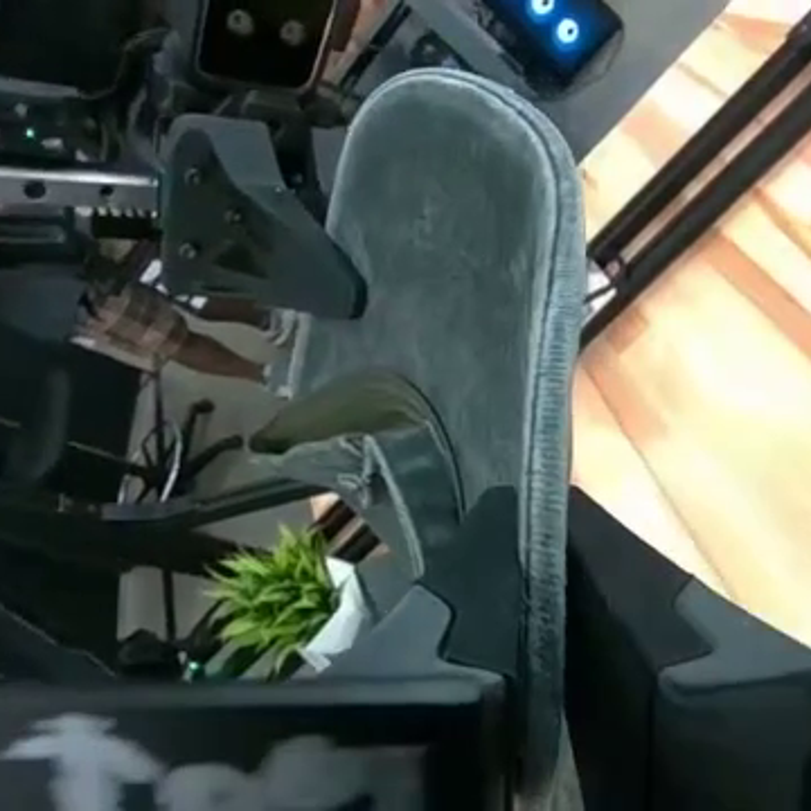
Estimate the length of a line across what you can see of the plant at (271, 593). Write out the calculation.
True size ≈ 11.9 cm
Opposite edges: (228, 641), (321, 540)
Size in the image = √((321 − 228)² + (641 − 540)²) = 137 px
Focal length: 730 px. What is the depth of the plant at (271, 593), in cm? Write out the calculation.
Distance from the camera = focal length × true size ÷ size in the image = 730 × 11.9 ÷ 137 = 63.4 cm
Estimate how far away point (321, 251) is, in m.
0.208
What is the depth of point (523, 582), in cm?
7.8
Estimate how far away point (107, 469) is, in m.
2.979
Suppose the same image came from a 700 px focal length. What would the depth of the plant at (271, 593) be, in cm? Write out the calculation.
Distance from the camera = focal length × true size ÷ size in the image = 700 × 11.9 ÷ 137 = 60.8 cm
